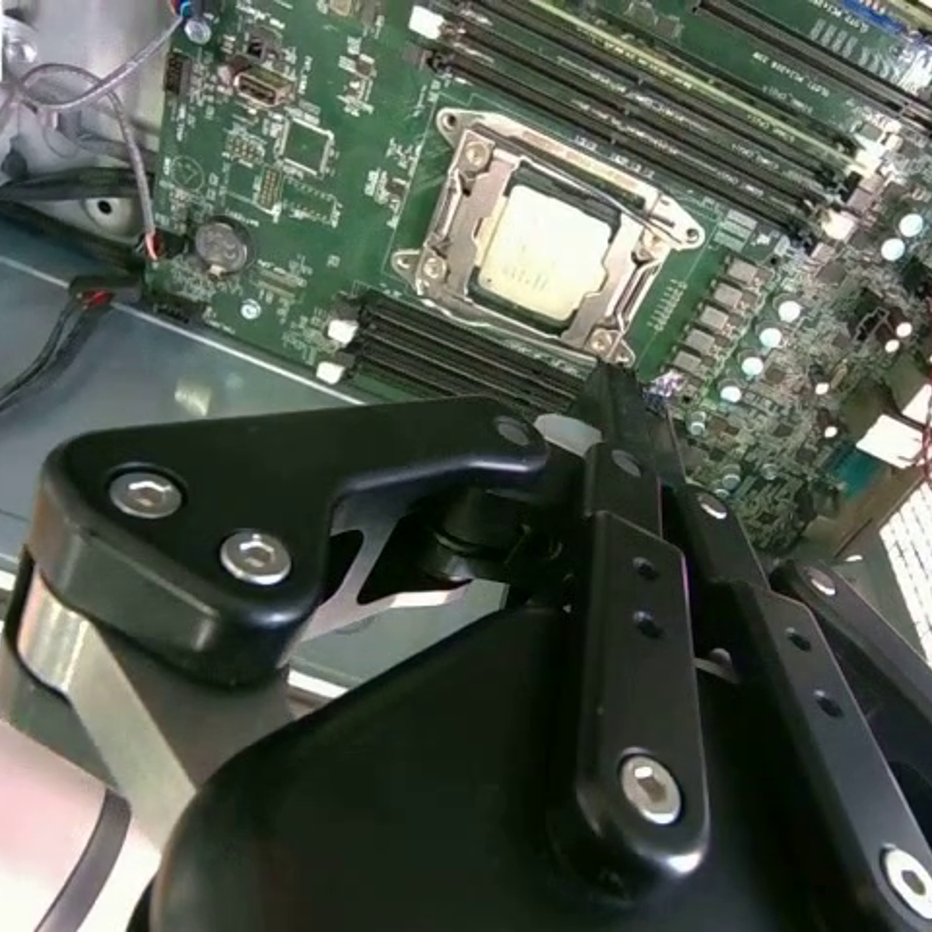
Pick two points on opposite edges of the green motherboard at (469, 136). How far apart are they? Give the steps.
Physical size ≈ 27.2 cm
Opposite edges: (211, 39), (927, 309)
Size in the image = √((927 - 211)² + (309 - 39)²) = 765 px
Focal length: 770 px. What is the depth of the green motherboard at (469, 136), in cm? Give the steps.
Depth = focal length × physical size / size in the image = 770 × 27.2 / 765 = 27.4 cm
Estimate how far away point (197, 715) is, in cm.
6.8
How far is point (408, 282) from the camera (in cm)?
30.1
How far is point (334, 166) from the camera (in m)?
0.278
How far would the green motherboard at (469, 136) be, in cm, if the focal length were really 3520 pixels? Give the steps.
Depth = focal length × physical size / size in the image = 3520 × 27.2 / 765 = 125.2 cm
